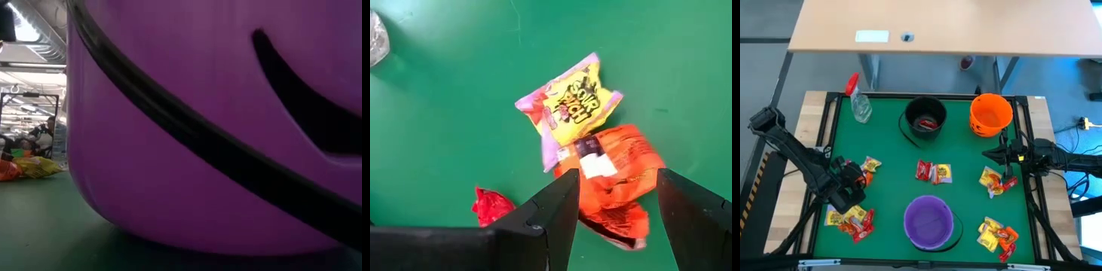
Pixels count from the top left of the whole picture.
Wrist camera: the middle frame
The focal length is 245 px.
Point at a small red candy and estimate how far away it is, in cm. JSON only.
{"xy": [491, 205], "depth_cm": 18.2}
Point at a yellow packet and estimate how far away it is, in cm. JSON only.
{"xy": [570, 101], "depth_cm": 17.9}
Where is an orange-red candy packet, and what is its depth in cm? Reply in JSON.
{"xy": [613, 169], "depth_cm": 14.2}
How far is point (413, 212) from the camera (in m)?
0.21
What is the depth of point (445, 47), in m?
0.24
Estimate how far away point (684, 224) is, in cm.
7.8
